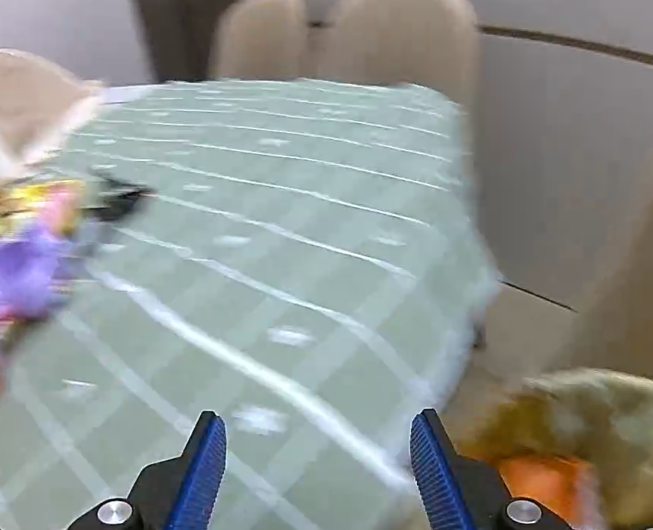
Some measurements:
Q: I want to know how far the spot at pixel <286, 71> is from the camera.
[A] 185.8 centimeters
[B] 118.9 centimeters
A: [B] 118.9 centimeters
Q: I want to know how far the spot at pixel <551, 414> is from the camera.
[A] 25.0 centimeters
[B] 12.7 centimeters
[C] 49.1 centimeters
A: [A] 25.0 centimeters
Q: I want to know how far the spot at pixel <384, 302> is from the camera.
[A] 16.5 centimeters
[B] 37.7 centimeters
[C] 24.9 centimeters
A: [C] 24.9 centimeters
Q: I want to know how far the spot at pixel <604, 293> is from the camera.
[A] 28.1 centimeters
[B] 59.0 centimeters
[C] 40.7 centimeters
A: [C] 40.7 centimeters
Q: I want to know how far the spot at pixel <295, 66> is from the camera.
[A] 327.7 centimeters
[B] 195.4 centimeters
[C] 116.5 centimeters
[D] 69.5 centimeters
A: [C] 116.5 centimeters
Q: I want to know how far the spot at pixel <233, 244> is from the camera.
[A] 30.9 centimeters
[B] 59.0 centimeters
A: [A] 30.9 centimeters
